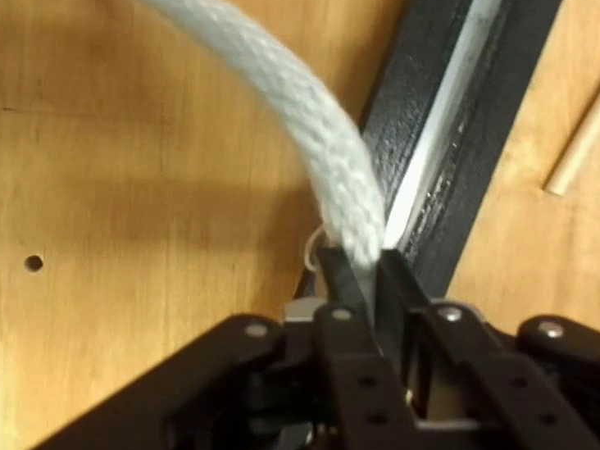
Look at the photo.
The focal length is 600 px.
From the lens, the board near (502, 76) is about 28 centimetres away.
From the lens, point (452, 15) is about 27 centimetres away.
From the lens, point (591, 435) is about 9 centimetres away.
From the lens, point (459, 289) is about 36 centimetres away.
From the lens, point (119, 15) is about 30 centimetres away.
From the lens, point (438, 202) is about 29 centimetres away.
